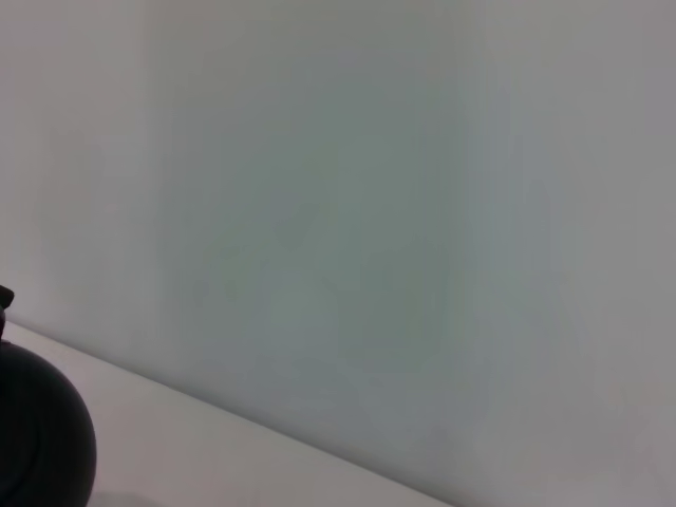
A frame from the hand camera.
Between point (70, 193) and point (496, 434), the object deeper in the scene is point (70, 193).
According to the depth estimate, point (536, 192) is 351 millimetres from the camera.
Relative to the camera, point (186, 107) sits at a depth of 467 millimetres.
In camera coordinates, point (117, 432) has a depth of 497 millimetres.
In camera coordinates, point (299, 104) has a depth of 414 millimetres.
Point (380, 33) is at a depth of 371 millimetres.
